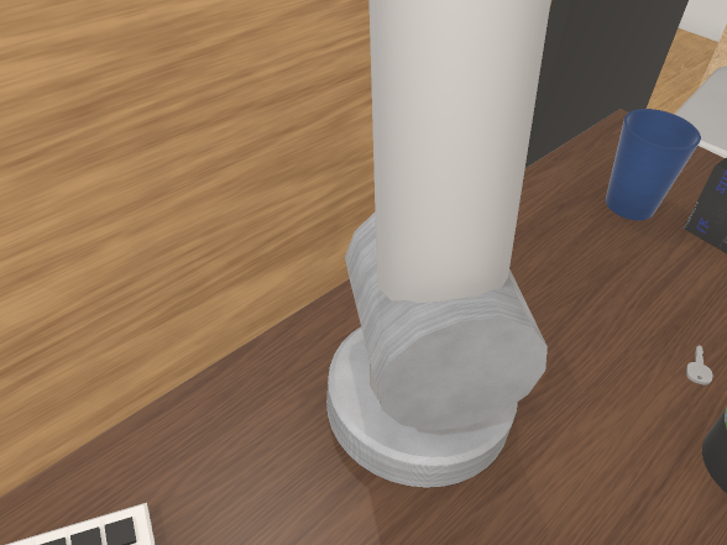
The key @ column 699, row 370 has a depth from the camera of 22 inches.
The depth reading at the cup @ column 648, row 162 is 26 inches.
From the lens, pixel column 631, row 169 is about 27 inches away.
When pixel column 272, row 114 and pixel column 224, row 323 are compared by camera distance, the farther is pixel column 224, row 323.
